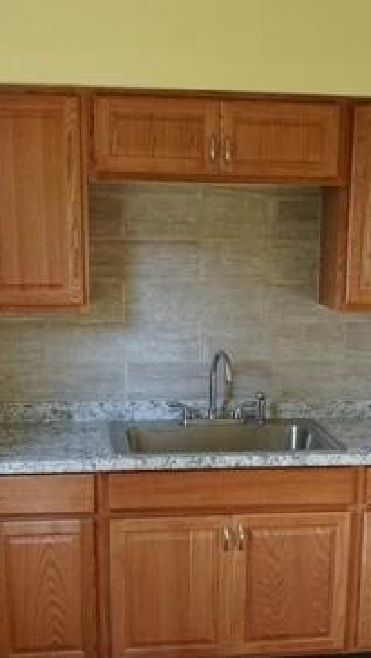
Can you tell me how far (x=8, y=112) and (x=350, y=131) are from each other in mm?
1113

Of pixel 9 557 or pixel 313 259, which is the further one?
pixel 313 259

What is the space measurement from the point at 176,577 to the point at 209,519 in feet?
0.76

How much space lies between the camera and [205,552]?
3073 mm

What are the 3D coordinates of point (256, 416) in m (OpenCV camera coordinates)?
(0.27, 0.33, 3.53)

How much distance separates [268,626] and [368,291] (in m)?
1.22

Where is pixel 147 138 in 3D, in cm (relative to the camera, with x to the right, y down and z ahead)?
(-12, -60, 312)

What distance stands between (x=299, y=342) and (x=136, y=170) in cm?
95

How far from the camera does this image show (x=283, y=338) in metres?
3.60

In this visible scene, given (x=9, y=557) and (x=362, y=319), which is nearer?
(x=9, y=557)

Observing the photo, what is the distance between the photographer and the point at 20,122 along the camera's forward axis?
3083mm

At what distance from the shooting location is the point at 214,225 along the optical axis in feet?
11.6

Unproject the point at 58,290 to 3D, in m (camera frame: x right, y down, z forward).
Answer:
(-0.42, -0.12, 3.14)

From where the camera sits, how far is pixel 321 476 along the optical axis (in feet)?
10.1

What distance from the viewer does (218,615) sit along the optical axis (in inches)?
122

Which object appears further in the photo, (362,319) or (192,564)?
(362,319)

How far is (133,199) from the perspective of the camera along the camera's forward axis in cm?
348

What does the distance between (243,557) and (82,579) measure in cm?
55

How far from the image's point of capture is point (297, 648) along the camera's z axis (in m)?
3.17

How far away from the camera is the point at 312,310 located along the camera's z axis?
3.60 m

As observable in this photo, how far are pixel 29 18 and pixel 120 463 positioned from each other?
1.38 m
